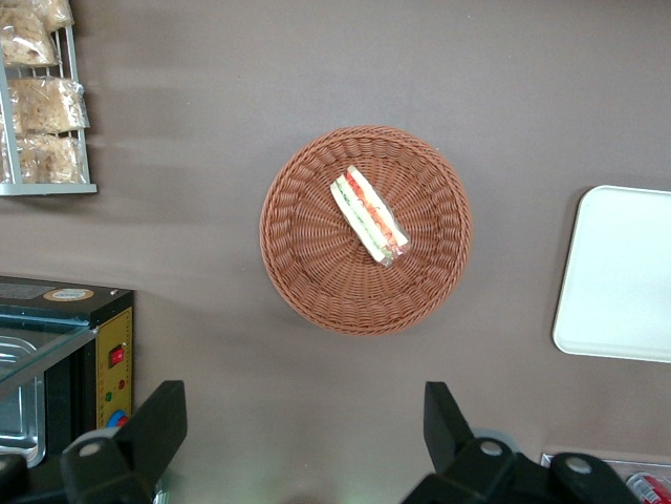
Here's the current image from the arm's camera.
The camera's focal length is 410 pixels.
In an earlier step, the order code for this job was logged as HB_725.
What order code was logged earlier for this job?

HB_725

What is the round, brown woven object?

It is a wicker basket.

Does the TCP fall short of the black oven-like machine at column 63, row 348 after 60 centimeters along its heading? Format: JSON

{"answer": false}

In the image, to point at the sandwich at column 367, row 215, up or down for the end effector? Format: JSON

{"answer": "up"}

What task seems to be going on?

The robot seems to be picking up or placing a wrapped sandwich at the woven basket.

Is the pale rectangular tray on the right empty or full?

Empty

